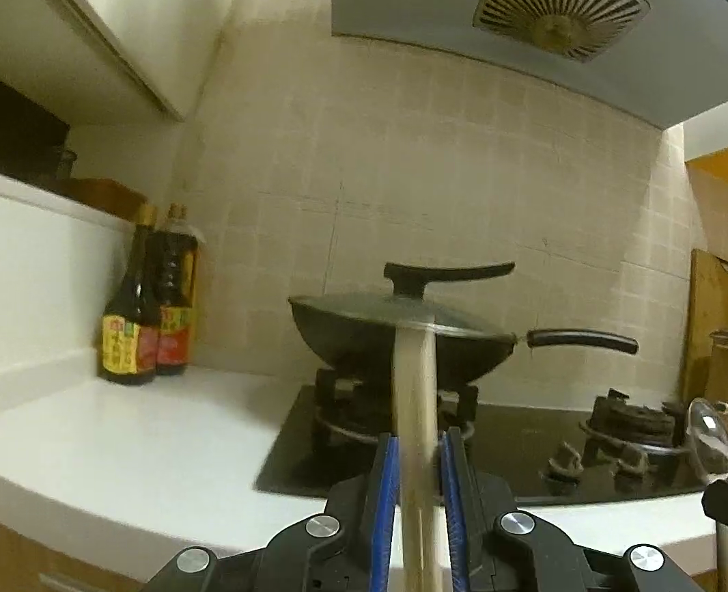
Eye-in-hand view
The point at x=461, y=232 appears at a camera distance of 33 in.
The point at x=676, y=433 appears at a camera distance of 19 in.
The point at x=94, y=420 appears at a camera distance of 15 in.
